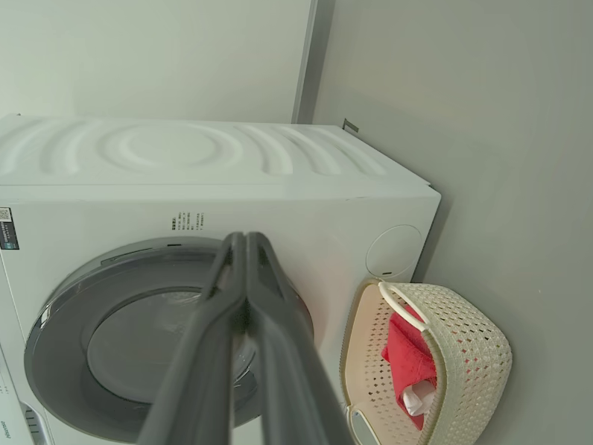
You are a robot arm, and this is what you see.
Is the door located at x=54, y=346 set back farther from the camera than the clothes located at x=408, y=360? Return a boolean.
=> False
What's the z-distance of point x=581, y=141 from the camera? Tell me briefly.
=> I'd estimate 459mm.
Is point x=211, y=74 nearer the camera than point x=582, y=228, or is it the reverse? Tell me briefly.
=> I'd say point x=582, y=228.
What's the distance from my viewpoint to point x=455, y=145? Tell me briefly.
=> The depth is 642mm.
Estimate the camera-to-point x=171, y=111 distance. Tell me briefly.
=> It's 1010mm away.
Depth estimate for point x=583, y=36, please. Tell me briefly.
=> That's 460mm.
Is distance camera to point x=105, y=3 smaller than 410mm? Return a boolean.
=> False
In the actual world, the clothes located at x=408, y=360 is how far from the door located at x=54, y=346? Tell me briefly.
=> They're about 514mm apart.
